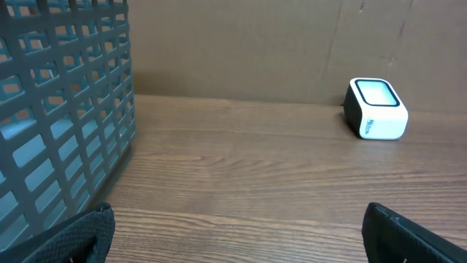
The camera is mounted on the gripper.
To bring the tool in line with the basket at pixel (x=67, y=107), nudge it left.
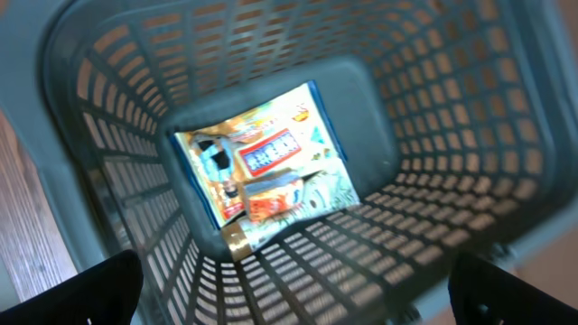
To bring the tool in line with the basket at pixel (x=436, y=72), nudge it right.
